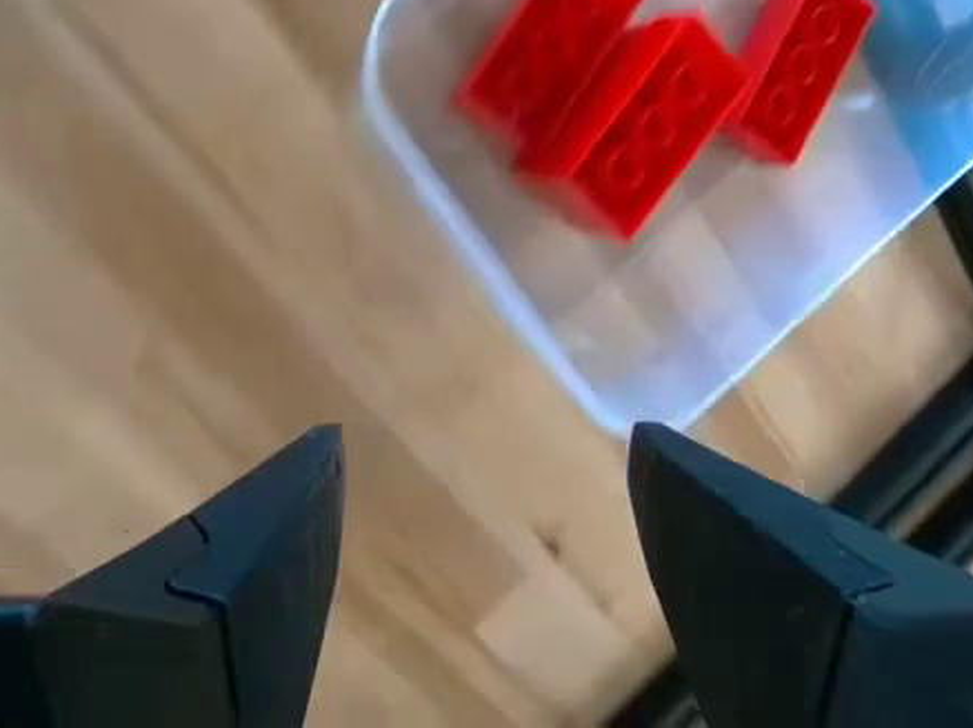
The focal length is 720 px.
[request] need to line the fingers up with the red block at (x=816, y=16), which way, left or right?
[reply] Right
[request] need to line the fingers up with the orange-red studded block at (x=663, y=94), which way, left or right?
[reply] Right
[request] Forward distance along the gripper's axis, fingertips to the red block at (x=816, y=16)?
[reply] 0.18 m
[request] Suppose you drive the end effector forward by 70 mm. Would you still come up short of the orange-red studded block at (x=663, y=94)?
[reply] Yes
